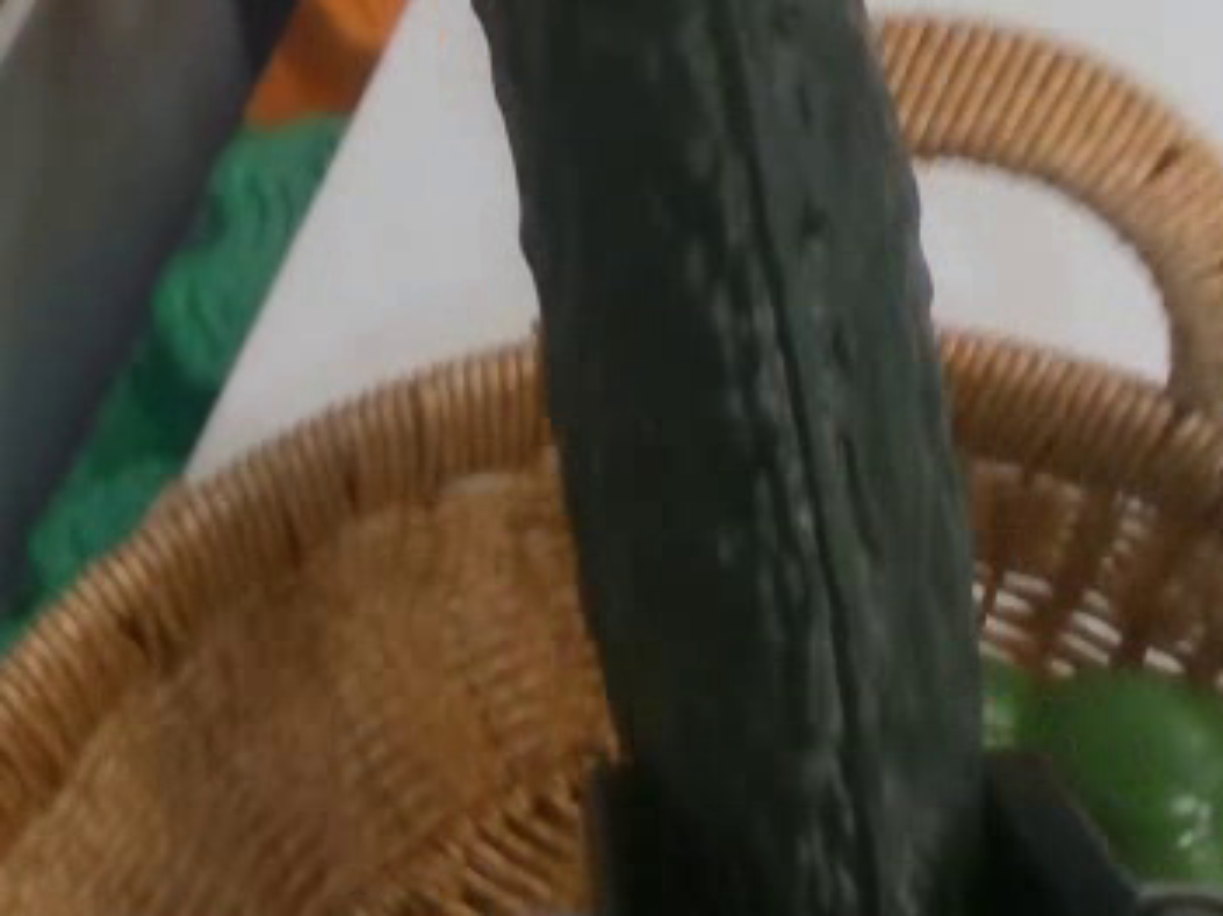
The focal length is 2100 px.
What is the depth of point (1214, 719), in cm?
26.8
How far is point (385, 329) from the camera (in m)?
0.418
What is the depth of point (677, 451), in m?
0.149
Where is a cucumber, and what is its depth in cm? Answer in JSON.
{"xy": [712, 172], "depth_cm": 14.6}
